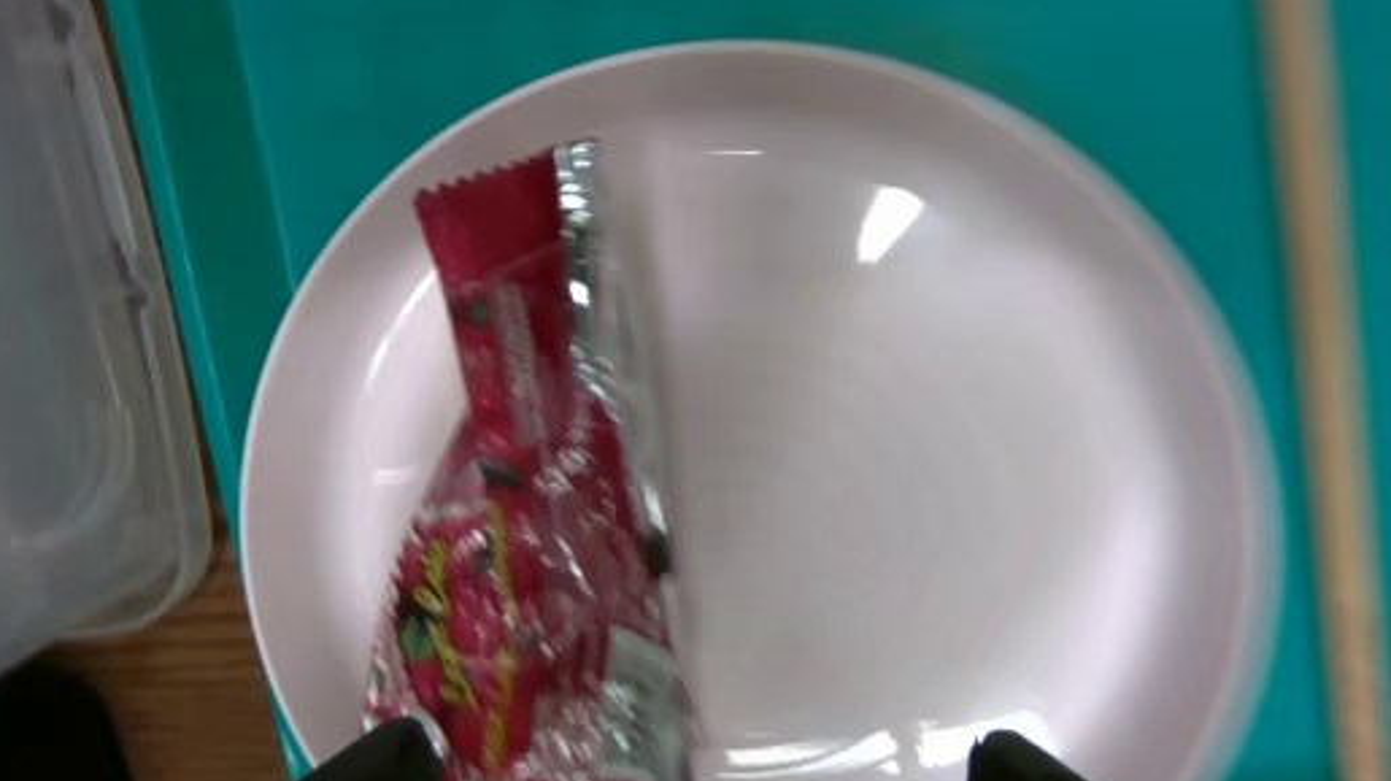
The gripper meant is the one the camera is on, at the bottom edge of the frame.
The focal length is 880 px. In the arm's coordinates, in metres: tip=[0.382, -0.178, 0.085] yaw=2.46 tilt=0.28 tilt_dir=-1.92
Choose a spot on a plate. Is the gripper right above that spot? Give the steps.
Plate: pixel (976, 509)
Spot straight below the gripper: (739, 541)
Error right in the picture: about 0.046 m
Error up in the picture: about 0.008 m
Picture right, in the arm's axes = (cos(yaw), sin(yaw)) = (cos(2.46), sin(2.46)) = (-0.777, 0.630)
Picture up, in the arm's axes = (-sin(yaw), cos(yaw)) = (-0.630, -0.777)
Move = error right * picture right + error up * picture up = 0.046 * (-0.777, 0.630) + 0.008 * (-0.630, -0.777) = (-0.041, 0.023) m
Target = tip + move = (0.382, -0.178) + (-0.041, 0.023) = (0.341, -0.155) m
Length of the move = sqrt((-0.041)^2 + 0.023^2) = 0.047 m
Lined up (within 0.02 m)? 0.047 >= 0.02, so no
